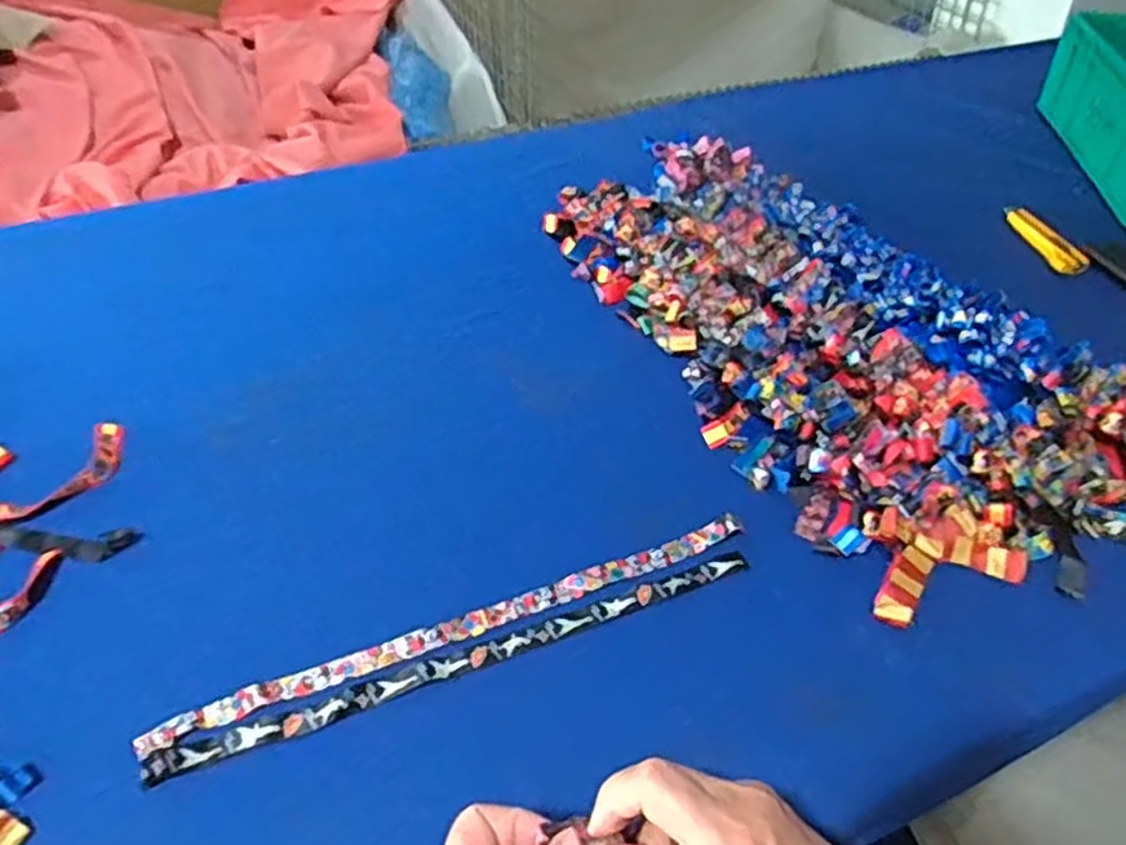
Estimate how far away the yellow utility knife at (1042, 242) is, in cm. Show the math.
Edge pixels: (1004, 209), (1083, 272)
Actual span across the line of sight ≈ 12.4 cm
Span in the image = √((1083 - 1004)² + (272 - 209)²) = 101 px
Focal length ≈ 840 px
Distance from the camera = focal length · actual span / span in the image = 840 · 12.4 / 101 = 103.1 cm
